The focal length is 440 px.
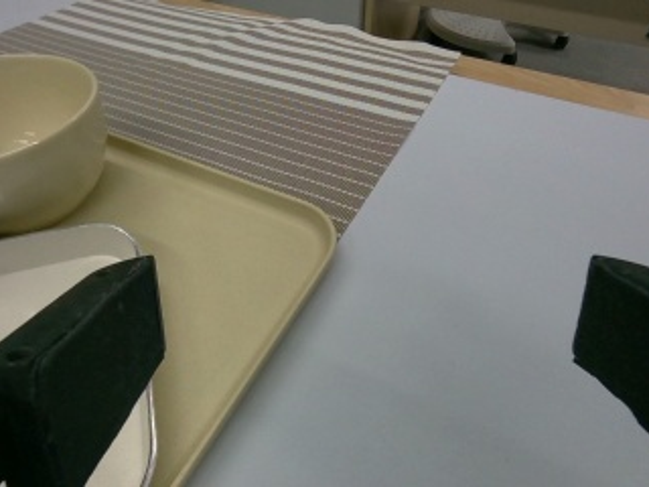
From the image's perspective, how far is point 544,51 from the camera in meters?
1.820

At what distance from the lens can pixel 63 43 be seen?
0.443m

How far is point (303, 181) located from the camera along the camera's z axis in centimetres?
29.6

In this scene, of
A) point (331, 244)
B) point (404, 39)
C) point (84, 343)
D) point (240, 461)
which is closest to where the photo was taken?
point (84, 343)

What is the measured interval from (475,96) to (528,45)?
1.802 m

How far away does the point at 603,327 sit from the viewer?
8.6cm

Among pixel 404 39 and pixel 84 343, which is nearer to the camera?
pixel 84 343

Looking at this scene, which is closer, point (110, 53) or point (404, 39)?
point (110, 53)

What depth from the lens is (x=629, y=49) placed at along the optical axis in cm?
184.7

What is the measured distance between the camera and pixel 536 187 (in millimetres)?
294

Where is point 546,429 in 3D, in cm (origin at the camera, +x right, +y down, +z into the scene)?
(9.4, 7.9, 18.6)

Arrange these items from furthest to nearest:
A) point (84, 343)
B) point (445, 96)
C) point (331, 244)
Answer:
1. point (445, 96)
2. point (331, 244)
3. point (84, 343)

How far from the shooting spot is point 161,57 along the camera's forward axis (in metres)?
0.419

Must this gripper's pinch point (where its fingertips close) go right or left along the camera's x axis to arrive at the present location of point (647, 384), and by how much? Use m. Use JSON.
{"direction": "right", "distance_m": 0.047}

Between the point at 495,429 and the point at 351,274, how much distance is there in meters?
0.102

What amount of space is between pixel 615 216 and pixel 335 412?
0.219 meters

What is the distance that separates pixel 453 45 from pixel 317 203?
5.912 ft

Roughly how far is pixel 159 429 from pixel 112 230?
111mm

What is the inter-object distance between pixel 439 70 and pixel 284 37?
16.3cm

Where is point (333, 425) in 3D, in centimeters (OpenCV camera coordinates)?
(0.4, 7.7, 18.6)

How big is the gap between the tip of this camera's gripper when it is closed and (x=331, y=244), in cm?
12.8

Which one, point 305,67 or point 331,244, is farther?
point 305,67

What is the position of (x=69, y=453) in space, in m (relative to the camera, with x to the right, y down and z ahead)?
(-0.036, 0.030, 0.062)

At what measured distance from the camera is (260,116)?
1.147 ft

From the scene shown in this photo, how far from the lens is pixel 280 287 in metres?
0.233

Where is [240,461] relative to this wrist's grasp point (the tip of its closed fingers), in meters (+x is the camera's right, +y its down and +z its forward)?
(-0.043, 0.081, 0.064)

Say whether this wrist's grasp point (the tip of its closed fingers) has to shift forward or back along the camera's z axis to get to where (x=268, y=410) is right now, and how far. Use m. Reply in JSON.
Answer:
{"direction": "forward", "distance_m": 0.078}
